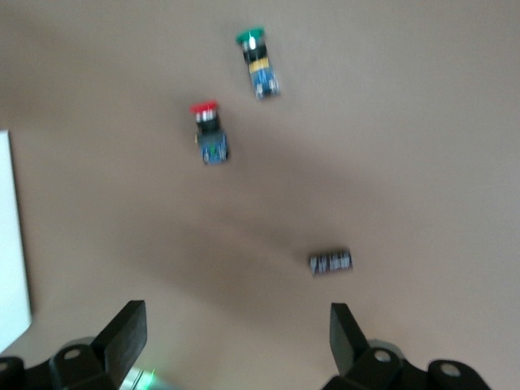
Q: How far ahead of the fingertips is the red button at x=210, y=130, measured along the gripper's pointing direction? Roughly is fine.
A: Estimated 27 cm.
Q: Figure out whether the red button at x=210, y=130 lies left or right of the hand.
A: I'd say left.
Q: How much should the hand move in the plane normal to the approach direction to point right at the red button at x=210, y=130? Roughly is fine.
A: Go 5 cm to the left and 12 cm up.
